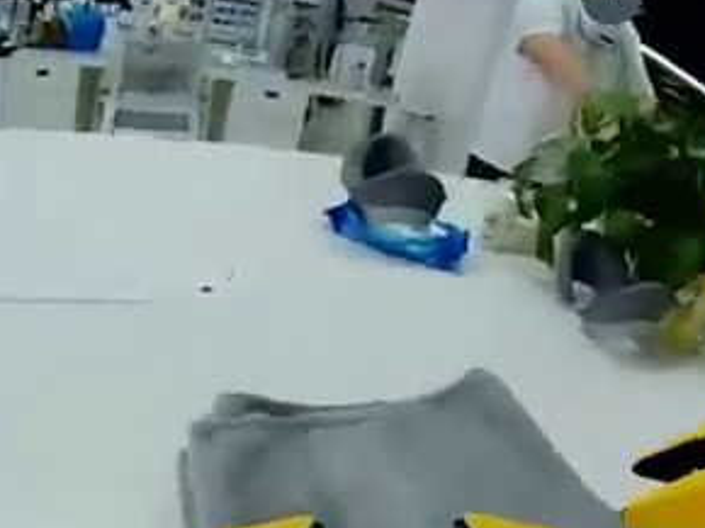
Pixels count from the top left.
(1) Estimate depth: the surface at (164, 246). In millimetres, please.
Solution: 491 mm
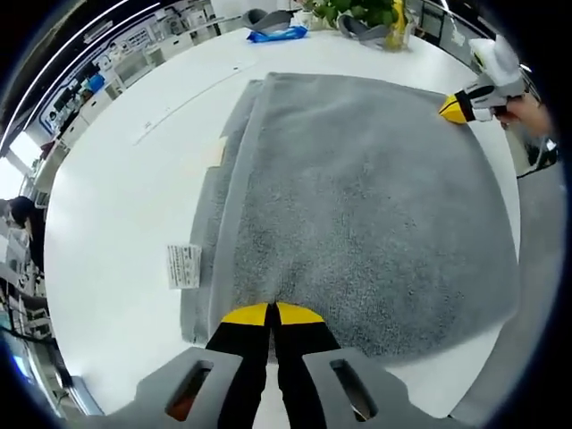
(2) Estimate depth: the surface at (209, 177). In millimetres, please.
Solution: 168 mm
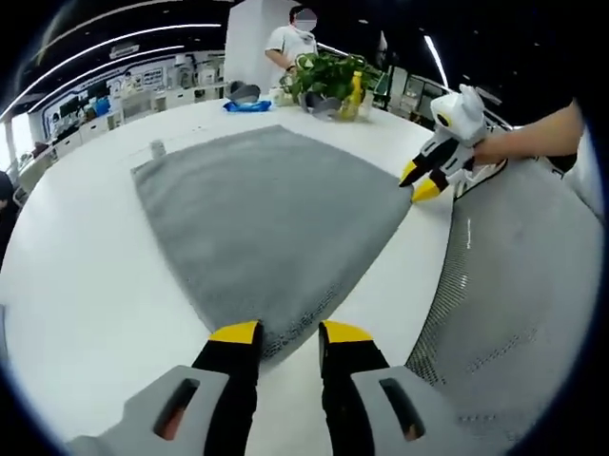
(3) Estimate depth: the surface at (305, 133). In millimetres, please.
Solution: 453 mm
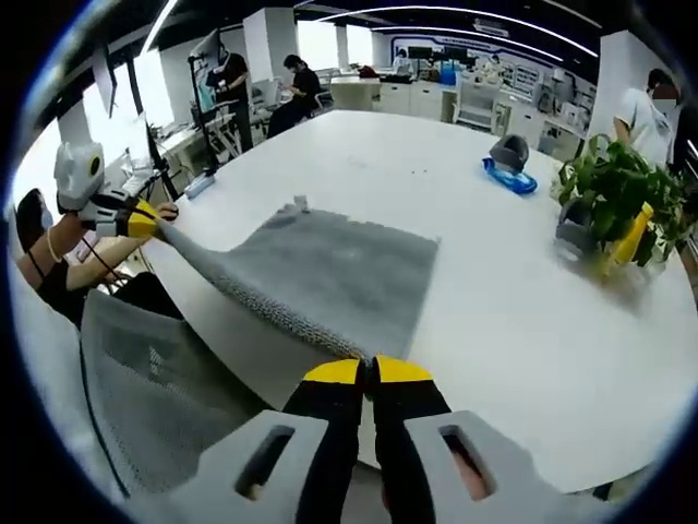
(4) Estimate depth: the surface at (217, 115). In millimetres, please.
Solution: 1718 mm
